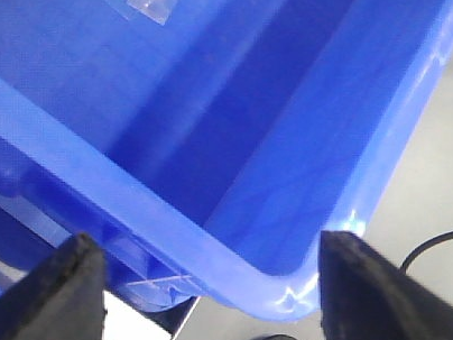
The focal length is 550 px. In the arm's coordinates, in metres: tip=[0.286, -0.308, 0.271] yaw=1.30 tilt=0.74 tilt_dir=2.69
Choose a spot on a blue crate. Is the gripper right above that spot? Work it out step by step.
Blue crate: pixel (202, 89)
Where the gripper would land: (131, 338)
Gap right in the image: about 0.038 m
Gap up in the image: about 0.166 m
Image right, in the arm's axes = (cos(yaw), sin(yaw)) = (cos(1.30), sin(1.30)) = (0.267, 0.964)
Image up, in the arm's axes = (-sin(yaw), cos(yaw)) = (-0.964, 0.267)
Move = gap right * image right + gap up * image up = 0.038 * (0.267, 0.964) + 0.166 * (-0.964, 0.267) = (-0.150, 0.081) m
Goal = tip + move = (0.286, -0.308) + (-0.150, 0.081) = (0.136, -0.227) m
Length of the move = sqrt((-0.150)^2 + 0.081^2) = 0.170 m
Lined up (within 0.02 m)? 0.170 >= 0.02, so no
